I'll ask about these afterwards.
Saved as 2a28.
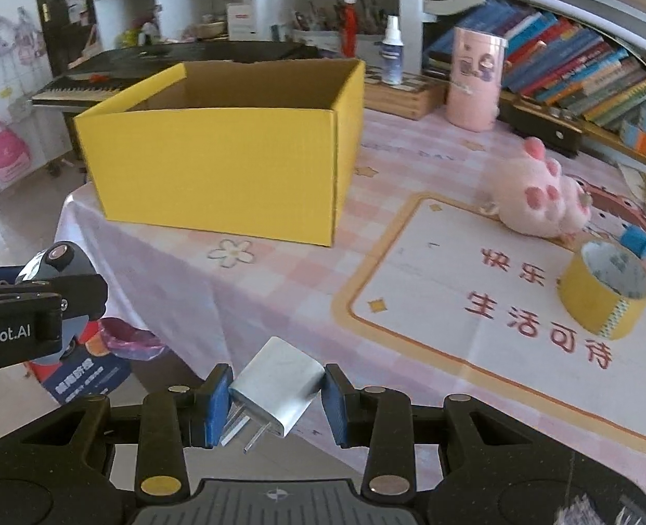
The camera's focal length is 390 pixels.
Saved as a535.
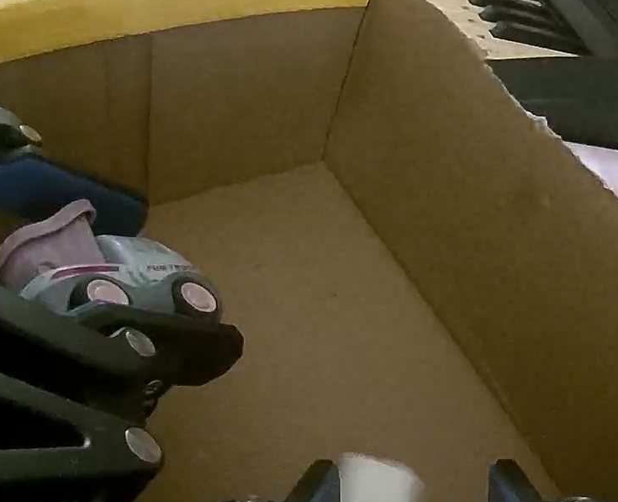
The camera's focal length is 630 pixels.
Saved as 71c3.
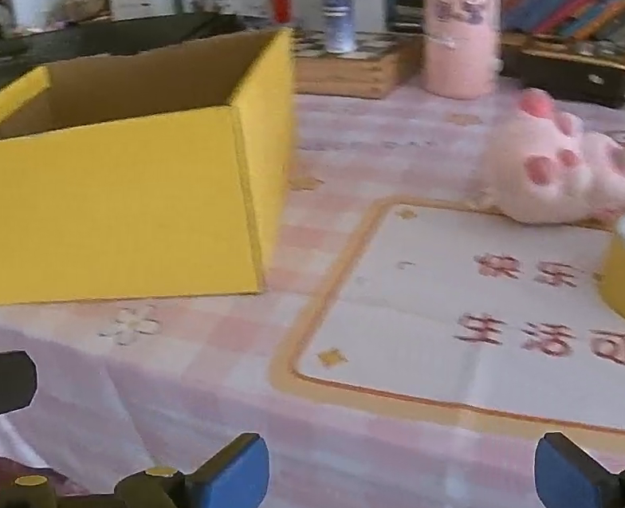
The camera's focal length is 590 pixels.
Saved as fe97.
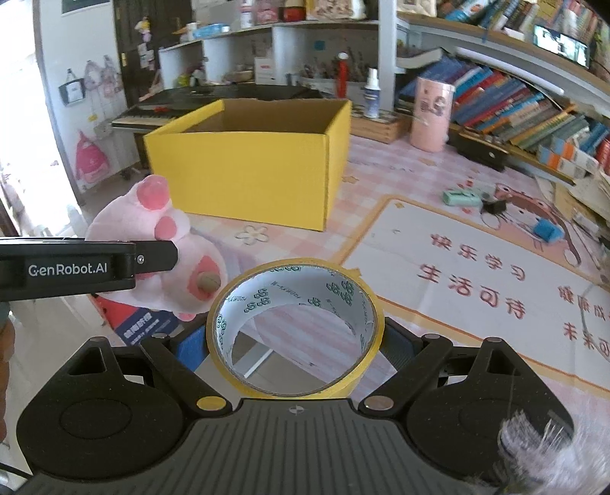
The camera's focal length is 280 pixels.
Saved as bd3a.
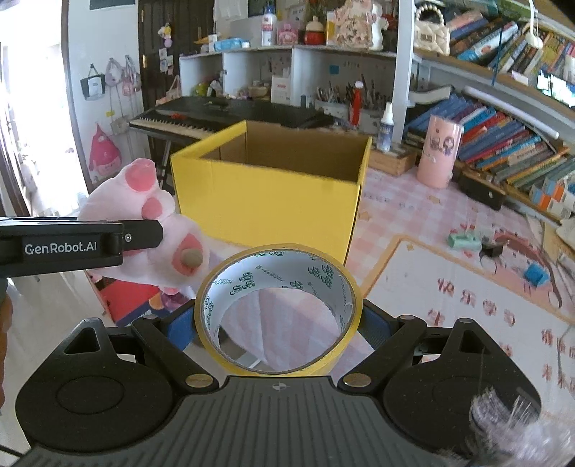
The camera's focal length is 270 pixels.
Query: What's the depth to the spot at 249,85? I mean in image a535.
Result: Approximately 25.8 cm.
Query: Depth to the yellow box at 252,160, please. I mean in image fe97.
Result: Depth: 29.1 cm.
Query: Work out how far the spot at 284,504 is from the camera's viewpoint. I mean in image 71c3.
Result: I'd say 31.0 cm.
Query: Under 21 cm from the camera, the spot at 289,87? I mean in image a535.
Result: no
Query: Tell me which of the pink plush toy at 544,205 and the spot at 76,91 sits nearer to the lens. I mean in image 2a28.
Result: The pink plush toy at 544,205 sits closer.
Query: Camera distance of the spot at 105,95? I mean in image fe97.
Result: Close to 173.4 cm.
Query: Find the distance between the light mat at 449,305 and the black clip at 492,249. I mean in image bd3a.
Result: About 17.7 cm, straight-line.
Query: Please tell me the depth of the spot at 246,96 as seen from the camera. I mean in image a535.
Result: 26.2 cm, roughly.
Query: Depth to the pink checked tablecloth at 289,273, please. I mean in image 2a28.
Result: Approximately 29.9 cm.
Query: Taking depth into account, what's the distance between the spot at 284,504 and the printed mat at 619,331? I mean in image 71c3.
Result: Best guess: 21.0 cm.
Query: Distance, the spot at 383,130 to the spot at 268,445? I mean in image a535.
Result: My estimate is 13.7 cm.
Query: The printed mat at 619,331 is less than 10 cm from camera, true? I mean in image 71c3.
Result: no
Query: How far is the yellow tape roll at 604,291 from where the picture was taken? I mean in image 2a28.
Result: Estimated at 23.6 cm.
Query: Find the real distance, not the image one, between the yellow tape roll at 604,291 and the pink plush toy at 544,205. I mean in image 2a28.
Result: Close to 9.8 cm.
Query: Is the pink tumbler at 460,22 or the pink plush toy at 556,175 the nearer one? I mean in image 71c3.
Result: That's the pink plush toy.
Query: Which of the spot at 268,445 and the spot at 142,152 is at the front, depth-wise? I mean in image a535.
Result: The nearer one is the spot at 268,445.
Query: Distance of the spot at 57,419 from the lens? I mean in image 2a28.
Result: 6.6 cm.
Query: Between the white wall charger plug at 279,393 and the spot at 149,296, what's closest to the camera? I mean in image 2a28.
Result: the white wall charger plug at 279,393
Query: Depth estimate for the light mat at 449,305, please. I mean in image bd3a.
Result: Close to 27.3 cm.
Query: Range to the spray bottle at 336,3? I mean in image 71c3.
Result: Depth: 62.5 cm.
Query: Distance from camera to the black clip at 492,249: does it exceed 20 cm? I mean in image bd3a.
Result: yes
